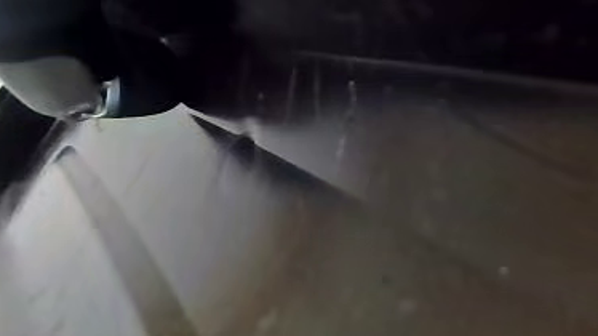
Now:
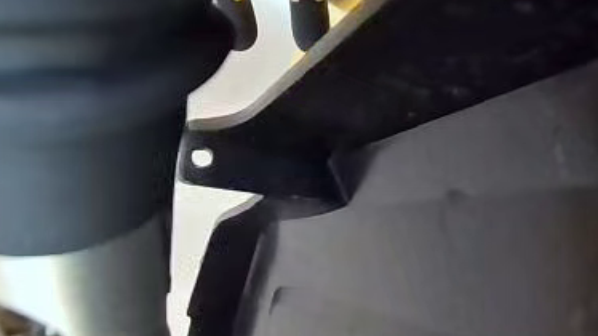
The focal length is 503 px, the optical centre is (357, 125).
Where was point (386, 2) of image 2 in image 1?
moved
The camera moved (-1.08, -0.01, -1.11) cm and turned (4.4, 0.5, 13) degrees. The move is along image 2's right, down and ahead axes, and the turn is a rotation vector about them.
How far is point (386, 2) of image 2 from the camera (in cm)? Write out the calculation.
In image 1: it moved, so can't triangulate
Depth ≈ 9.3 cm
